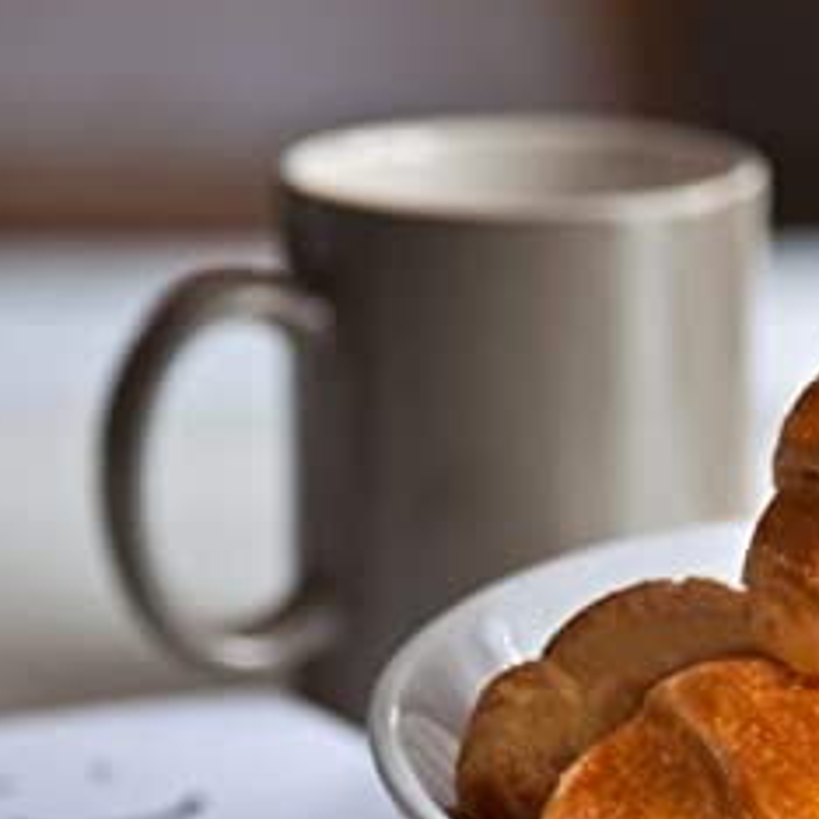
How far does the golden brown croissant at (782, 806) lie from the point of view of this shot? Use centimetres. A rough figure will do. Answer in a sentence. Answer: The camera sees the golden brown croissant at (782, 806) at a depth of 74 cm.
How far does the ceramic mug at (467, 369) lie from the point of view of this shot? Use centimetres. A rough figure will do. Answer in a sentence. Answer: The camera sees the ceramic mug at (467, 369) at a depth of 97 cm.
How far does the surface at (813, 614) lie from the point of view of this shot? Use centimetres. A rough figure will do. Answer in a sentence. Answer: The camera sees the surface at (813, 614) at a depth of 76 cm.
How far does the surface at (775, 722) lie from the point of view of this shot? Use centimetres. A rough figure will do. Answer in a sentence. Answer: The camera sees the surface at (775, 722) at a depth of 75 cm.
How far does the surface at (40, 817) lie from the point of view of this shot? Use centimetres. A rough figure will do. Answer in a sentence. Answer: The camera sees the surface at (40, 817) at a depth of 93 cm.
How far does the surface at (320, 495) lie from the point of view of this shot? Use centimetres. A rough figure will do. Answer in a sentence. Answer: The camera sees the surface at (320, 495) at a depth of 100 cm.
